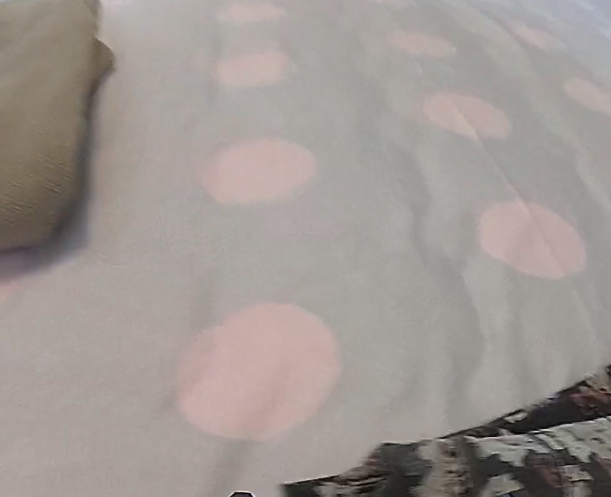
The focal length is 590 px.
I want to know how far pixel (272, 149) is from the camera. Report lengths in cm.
38.2 cm.

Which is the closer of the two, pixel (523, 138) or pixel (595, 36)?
Pixel (523, 138).

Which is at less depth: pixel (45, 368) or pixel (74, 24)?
Pixel (45, 368).

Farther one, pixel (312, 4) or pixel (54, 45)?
Pixel (312, 4).

